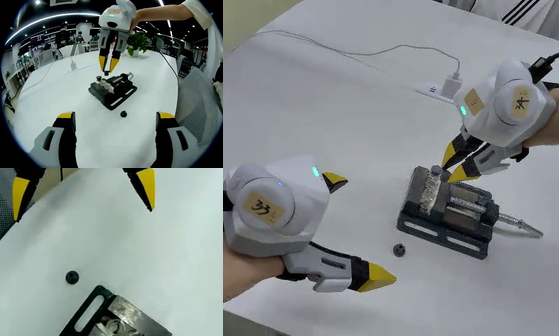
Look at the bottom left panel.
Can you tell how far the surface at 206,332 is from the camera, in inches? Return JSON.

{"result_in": 7.7}

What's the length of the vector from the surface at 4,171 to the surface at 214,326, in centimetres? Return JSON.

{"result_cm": 42.0}

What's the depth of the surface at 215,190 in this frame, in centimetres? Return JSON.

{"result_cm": 31.7}

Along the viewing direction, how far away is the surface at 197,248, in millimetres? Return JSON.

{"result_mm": 249}

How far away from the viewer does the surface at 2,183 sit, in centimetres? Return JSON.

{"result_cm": 21.4}

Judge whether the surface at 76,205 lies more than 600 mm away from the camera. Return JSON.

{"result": false}

